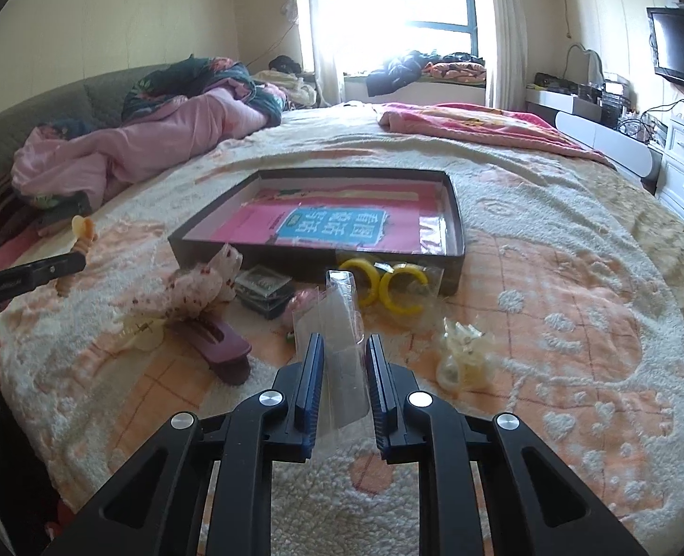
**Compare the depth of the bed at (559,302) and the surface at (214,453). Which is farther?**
bed at (559,302)

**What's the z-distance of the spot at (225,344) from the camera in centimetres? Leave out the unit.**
17.3

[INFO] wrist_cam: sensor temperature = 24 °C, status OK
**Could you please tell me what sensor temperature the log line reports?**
The log line reports a sensor temperature of 24 °C.

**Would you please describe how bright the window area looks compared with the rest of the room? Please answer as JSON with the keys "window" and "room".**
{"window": "very bright and overexposed", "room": "dimmer"}

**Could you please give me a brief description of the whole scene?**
A black two-jawed gripper reaches over a bed covered with a fluffy cream and peach blanket. Small items, including a clear plastic packet and yellow rings, lie in front of a shallow dark-edged box with a pink interior. Behind them are heaped bedding, a bright window with pale curtains, and white furniture along the right side.

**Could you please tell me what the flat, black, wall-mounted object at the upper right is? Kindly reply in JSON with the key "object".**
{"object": "television or monitor screen"}

